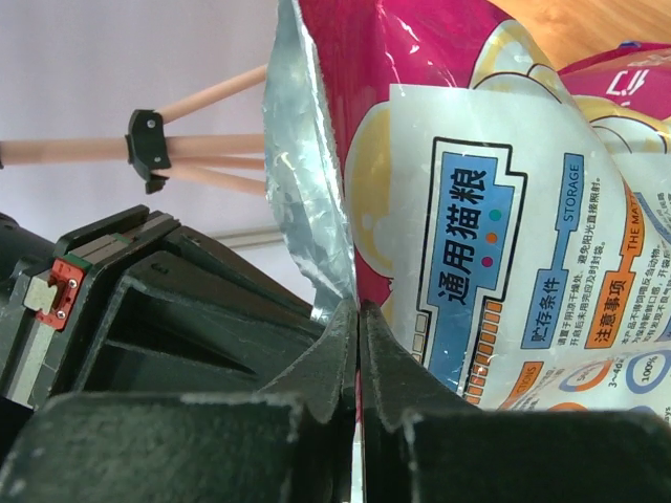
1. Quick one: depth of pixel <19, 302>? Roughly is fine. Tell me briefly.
The depth of pixel <19, 302> is 12 centimetres.
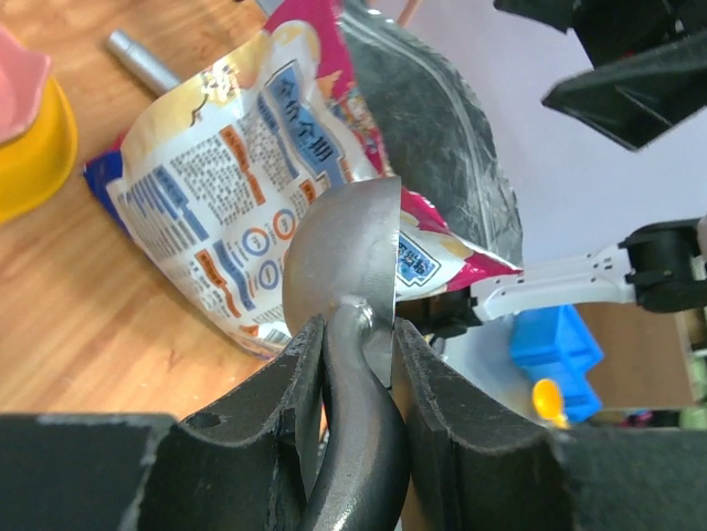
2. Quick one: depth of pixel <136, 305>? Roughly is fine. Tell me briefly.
The depth of pixel <136, 305> is 47 centimetres.
